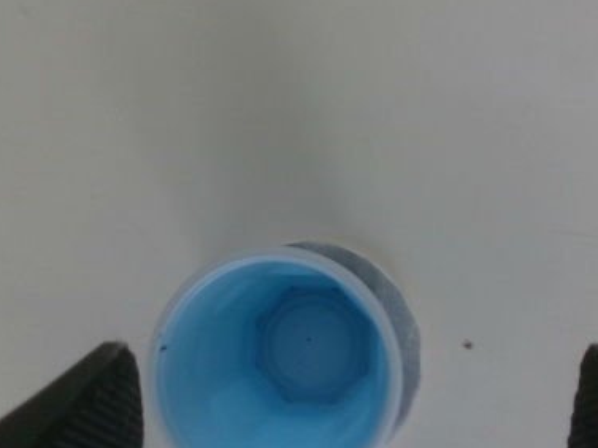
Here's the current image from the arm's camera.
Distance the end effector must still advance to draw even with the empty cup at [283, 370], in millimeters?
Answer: 137 mm.
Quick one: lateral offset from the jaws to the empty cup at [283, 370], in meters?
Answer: Left by 0.021 m.
